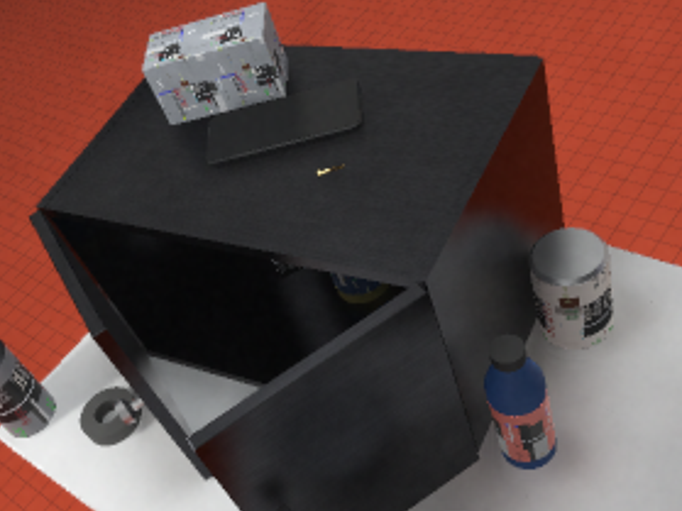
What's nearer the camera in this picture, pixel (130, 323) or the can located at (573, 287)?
the can located at (573, 287)

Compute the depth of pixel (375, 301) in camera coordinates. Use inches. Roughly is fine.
40 inches

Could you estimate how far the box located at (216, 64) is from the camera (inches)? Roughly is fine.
34 inches

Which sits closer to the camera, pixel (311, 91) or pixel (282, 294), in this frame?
pixel (311, 91)

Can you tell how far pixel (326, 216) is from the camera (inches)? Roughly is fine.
30 inches

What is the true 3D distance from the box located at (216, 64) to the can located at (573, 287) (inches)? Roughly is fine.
16 inches

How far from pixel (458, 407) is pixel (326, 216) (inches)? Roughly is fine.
8 inches

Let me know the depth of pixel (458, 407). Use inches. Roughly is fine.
31 inches

